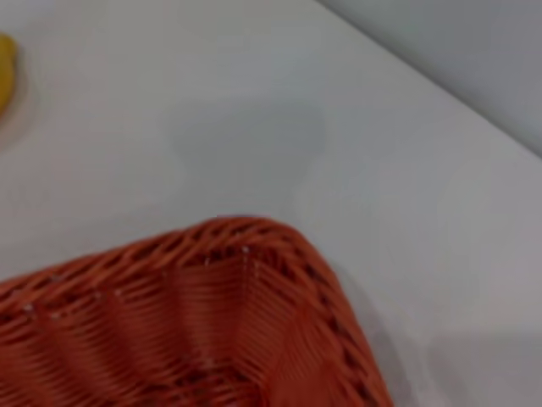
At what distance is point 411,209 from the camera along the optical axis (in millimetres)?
322

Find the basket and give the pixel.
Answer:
(212, 322)

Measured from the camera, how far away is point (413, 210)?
1.055ft

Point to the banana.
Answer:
[4,75]
